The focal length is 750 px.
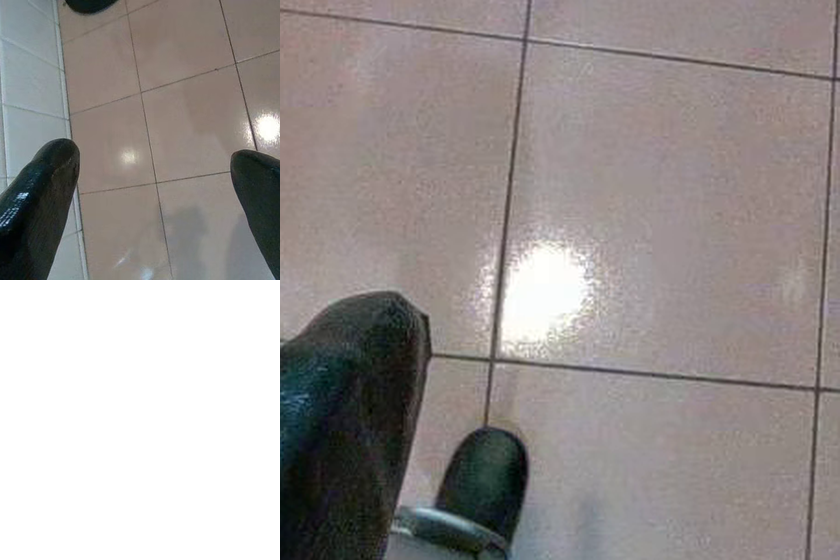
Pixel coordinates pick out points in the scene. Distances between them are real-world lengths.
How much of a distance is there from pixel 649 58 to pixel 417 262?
0.282 m

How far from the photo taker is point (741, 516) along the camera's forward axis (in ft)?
2.092

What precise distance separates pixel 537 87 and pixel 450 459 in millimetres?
336

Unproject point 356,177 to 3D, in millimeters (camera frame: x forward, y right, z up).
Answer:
(658, -175, 88)

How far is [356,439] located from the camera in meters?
0.074

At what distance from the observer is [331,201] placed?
2.144 feet

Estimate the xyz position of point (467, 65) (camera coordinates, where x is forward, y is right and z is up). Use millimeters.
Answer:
(678, -82, 191)

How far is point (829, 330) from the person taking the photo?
2.187 ft

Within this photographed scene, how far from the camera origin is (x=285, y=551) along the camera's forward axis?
0.200ft

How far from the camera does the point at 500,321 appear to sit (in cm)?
65.2

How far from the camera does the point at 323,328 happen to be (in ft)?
0.269

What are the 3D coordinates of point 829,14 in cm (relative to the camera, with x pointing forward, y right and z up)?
(71.0, 25.8, 25.4)

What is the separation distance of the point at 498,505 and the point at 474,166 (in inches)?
11.42

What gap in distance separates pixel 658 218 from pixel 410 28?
0.278 metres

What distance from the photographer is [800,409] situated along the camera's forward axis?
0.654 metres

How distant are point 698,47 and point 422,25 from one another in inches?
9.91

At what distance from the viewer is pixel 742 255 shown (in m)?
0.672

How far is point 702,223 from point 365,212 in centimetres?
29.7
